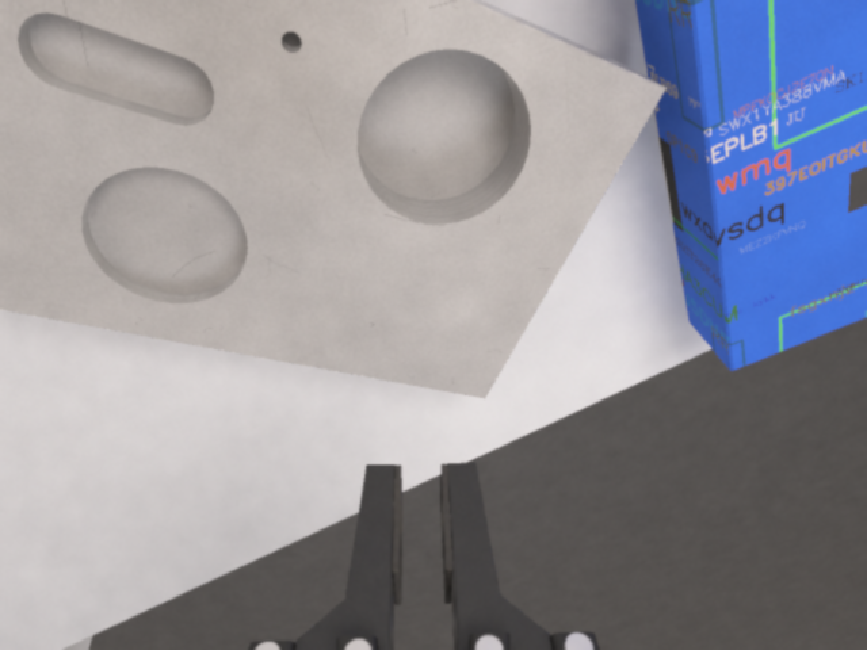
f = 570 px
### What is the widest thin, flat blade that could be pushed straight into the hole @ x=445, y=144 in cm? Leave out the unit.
4.7

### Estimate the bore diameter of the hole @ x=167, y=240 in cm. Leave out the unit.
4.1

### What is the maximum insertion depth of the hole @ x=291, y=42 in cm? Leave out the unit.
0.7

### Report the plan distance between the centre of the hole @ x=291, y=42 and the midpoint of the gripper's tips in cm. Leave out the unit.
8.4

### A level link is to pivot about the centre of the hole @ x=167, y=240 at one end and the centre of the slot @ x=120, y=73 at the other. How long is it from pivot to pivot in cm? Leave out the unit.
4.3

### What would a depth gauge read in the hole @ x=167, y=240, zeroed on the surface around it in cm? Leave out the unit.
0.5

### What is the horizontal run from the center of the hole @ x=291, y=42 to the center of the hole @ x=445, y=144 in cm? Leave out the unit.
4.4

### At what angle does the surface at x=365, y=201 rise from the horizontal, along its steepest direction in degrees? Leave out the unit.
0

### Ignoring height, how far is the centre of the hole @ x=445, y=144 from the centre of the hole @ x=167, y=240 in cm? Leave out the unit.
7.9

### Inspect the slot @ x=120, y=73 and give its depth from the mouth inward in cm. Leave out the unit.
0.6

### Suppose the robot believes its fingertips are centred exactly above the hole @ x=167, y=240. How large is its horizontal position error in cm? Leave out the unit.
6.9

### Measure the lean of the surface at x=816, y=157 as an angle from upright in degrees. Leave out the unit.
90

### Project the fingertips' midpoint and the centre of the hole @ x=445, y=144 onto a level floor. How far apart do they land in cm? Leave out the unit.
5.8

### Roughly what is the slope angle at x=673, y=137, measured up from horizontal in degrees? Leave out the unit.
90

